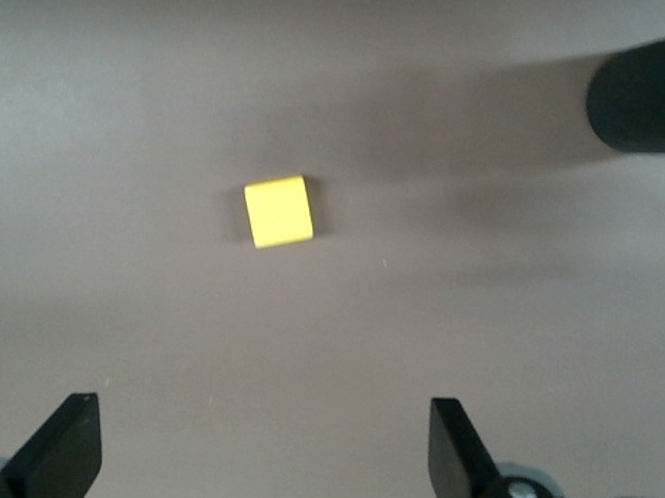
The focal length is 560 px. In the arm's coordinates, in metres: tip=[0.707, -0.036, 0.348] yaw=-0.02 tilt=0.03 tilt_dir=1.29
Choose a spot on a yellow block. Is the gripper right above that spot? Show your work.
Yellow block: at (279, 212)
Where the gripper would land: (288, 238)
Error right in the picture ≈ -0.007 m
Error up in the picture ≈ 0.029 m
Picture right, in the arm's axes = (cos(yaw), sin(yaw)) = (cos(-0.02), sin(-0.02)) = (1.000, -0.020)
Picture up, in the arm's axes = (-sin(yaw), cos(yaw)) = (0.020, 1.000)
Move = error right × picture right + error up × picture up = -0.007 × (1.000, -0.020) + 0.029 × (0.020, 1.000) = (-0.006, 0.029) m
Goal = tip + move = (0.707, -0.036) + (-0.006, 0.029) = (0.701, -0.007) m
Length of the move = √((-0.006)² + 0.029²) = 0.030 m
Lined up (within 0.02 m)? 0.030 ≥ 0.02, so no
